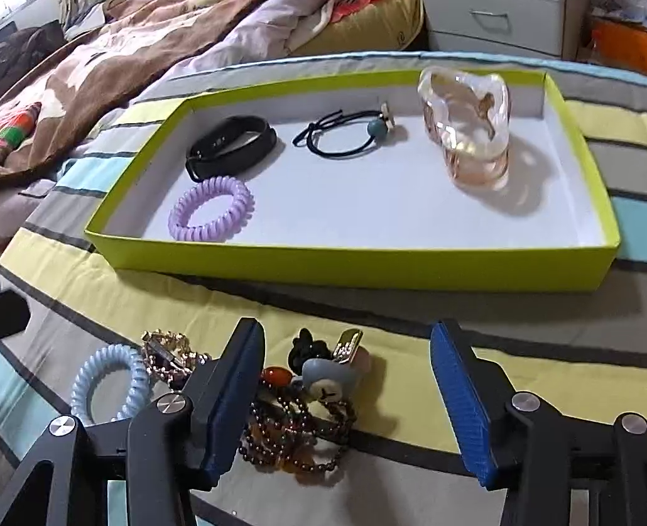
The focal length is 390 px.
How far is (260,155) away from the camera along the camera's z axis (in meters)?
0.249

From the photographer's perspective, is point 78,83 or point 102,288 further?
point 78,83

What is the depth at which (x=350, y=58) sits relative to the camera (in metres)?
0.332

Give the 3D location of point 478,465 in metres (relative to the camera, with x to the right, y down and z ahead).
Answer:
(0.032, 0.044, 0.070)

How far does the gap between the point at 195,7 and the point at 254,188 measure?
3.761 ft

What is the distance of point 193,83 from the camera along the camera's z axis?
39.1cm

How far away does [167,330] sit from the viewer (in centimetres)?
18.8

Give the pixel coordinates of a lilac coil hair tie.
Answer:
(211,210)

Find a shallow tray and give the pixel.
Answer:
(348,266)

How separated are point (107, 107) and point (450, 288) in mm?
647

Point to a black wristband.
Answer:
(232,147)

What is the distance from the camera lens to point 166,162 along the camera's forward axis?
268 mm

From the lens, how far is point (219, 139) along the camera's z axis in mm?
266

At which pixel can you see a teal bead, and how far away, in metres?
[378, 129], 0.230 metres

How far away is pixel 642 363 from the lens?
117 mm

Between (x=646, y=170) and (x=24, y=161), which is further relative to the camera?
(x=24, y=161)

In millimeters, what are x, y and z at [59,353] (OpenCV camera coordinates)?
(-163, 59, 194)

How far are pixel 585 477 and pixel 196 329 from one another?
6.77 inches

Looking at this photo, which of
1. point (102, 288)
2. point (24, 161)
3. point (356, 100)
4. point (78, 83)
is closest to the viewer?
point (102, 288)

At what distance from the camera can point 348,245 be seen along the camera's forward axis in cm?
19.2

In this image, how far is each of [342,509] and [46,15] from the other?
2935 millimetres
